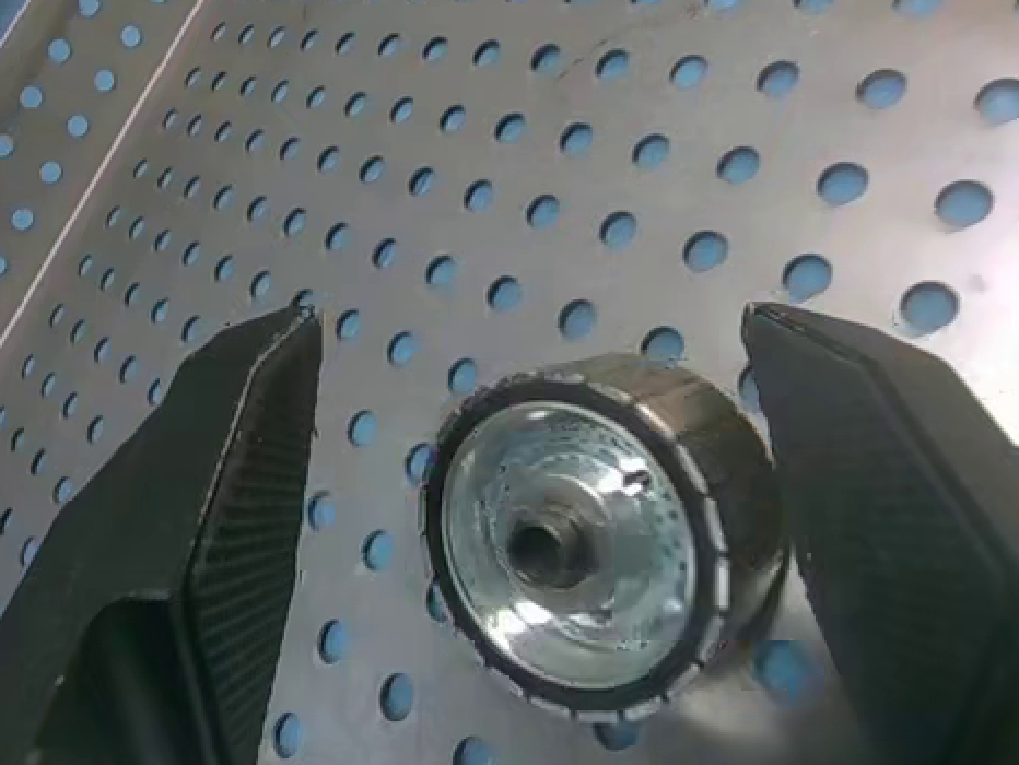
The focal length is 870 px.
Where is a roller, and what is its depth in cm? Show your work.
Location: (604, 549)
Edge pixels: (499, 381), (705, 666)
Apparent size = sqrt((705 - 499)^2 + (666 - 381)^2) = 352 px
Real size ≈ 3.6 cm
Distance from the camera = focal length * real size / apparent size = 870 * 3.6 / 352 = 8.9 cm
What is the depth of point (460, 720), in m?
0.12
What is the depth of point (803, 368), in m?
0.10
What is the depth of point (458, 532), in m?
0.10
